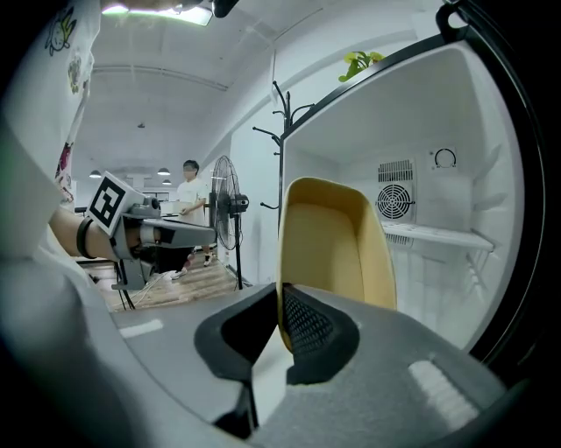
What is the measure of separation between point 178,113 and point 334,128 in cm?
407.3

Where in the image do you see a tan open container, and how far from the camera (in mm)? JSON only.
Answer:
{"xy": [331, 253], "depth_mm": 154}

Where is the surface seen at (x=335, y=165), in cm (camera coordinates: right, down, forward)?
(17.7, -17.2, 38.9)

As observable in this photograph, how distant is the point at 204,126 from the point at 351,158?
13.094 ft

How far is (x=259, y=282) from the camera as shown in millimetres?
1353

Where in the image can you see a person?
[188,196]

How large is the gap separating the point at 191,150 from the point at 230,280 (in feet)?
12.69

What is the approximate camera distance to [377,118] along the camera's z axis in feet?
0.55

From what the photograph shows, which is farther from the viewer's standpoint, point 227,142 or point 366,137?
point 227,142

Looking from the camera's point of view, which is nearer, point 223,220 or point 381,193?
point 381,193

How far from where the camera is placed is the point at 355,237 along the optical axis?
165 millimetres

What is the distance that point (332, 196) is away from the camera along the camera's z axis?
6.14 inches

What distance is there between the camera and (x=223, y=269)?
2.00 metres

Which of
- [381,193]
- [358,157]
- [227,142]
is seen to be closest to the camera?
[381,193]

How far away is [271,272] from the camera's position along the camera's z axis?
3.833ft

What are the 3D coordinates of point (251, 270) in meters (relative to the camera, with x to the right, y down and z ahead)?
(-0.329, 0.593, 1.465)

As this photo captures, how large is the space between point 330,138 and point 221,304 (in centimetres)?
34.5

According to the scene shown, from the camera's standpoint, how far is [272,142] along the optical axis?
42.55 inches

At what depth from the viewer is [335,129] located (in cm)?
22.7
